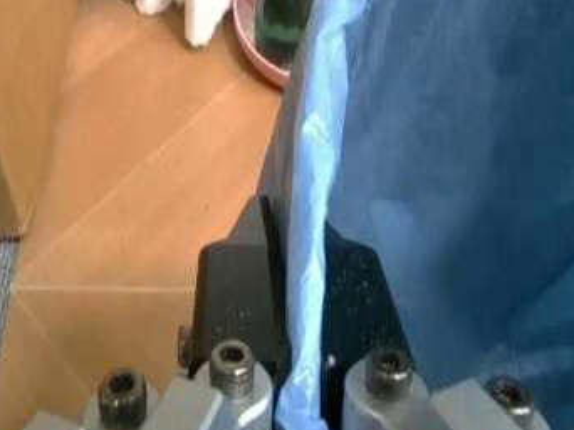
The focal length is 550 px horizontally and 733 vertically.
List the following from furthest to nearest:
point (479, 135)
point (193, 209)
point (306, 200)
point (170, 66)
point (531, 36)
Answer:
point (170, 66), point (193, 209), point (479, 135), point (531, 36), point (306, 200)

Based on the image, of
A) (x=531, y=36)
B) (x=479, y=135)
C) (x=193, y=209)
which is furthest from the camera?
(x=193, y=209)

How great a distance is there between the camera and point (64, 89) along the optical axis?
0.648m

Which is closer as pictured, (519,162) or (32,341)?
(519,162)

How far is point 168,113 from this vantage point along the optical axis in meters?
0.660

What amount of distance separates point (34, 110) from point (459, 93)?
1.530 ft

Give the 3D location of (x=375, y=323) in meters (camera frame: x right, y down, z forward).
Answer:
(0.016, 0.015, 0.104)

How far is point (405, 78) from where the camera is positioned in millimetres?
203

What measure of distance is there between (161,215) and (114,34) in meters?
0.232

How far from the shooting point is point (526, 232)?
24.5 cm

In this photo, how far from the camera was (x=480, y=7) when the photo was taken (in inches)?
7.47

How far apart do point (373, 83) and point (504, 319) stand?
124 mm

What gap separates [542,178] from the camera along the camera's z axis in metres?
0.230

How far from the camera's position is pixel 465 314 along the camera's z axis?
274 millimetres

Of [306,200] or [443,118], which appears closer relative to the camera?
[306,200]

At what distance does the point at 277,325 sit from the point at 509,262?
0.592 feet

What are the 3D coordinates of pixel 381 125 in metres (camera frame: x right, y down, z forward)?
(0.036, -0.026, 0.216)

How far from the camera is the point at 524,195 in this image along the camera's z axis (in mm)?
237

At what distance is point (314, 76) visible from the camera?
98mm

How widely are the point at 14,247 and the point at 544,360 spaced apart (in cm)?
49.0

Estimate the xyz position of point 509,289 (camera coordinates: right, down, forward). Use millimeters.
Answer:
(101, 26, 262)

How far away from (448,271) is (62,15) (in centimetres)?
53.0

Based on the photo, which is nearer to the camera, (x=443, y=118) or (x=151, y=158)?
(x=443, y=118)
